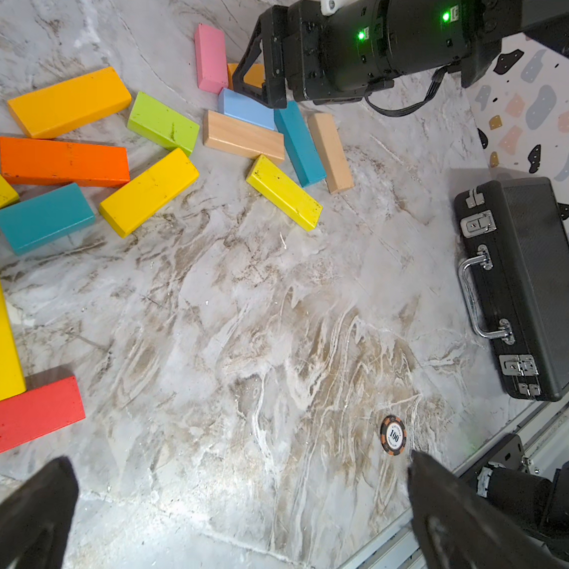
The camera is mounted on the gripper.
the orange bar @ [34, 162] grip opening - 3.2 cm
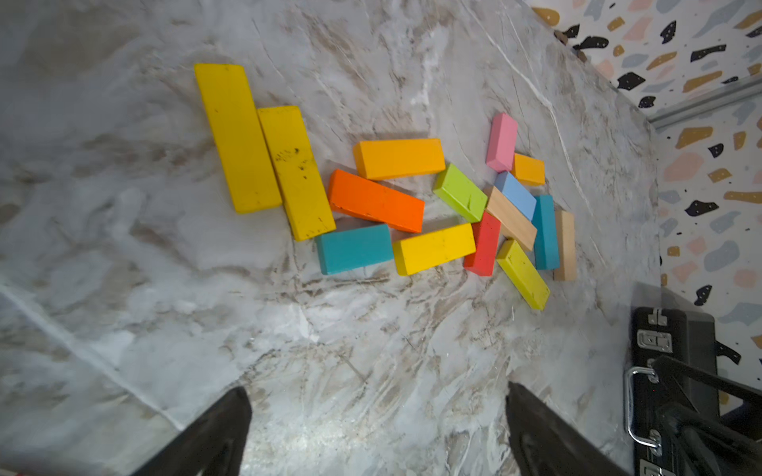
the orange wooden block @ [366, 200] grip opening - 3.1 cm
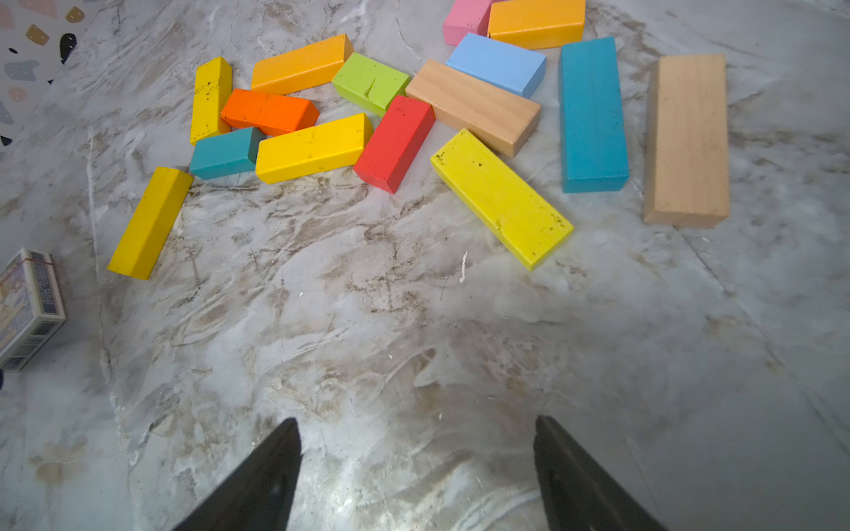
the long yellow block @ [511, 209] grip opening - 3.1 cm
